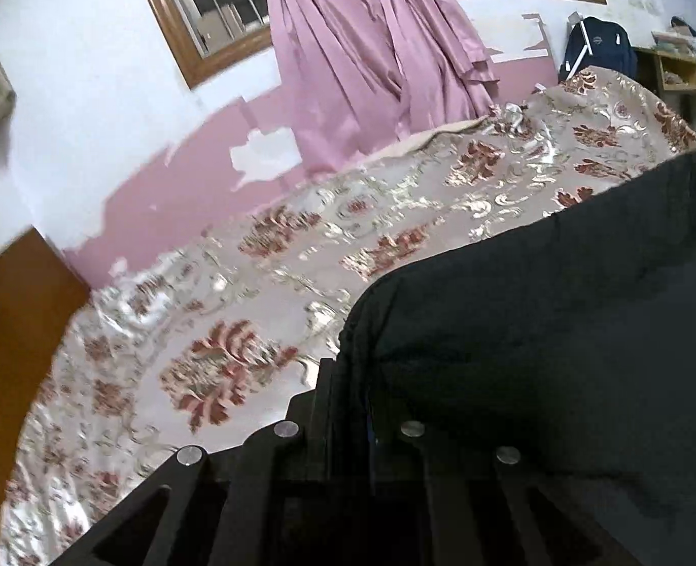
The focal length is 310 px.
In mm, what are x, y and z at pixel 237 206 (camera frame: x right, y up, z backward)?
(-380, 263, -1009)

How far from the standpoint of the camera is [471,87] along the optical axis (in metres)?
0.78

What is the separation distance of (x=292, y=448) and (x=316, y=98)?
3.108 feet

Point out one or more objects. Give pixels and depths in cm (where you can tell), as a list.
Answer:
- large black garment [580,301]
- floral pink-and-red cover [230,291]: 45.1 cm

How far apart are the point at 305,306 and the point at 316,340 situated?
0.07 m

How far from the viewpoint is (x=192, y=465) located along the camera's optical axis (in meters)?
0.06

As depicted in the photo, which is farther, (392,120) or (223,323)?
(392,120)

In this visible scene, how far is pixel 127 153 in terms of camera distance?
0.83 metres

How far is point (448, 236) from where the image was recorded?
1.166ft

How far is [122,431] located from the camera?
39.2 centimetres

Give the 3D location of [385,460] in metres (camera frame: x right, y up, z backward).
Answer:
(0.009, -0.041, -0.064)

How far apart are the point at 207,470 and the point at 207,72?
1.06 metres

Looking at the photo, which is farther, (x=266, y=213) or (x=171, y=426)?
(x=266, y=213)

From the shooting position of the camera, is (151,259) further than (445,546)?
Yes

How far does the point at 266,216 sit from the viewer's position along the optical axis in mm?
712

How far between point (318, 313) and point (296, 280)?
9.8 cm

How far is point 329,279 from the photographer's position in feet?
1.39

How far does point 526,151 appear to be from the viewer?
1.890ft
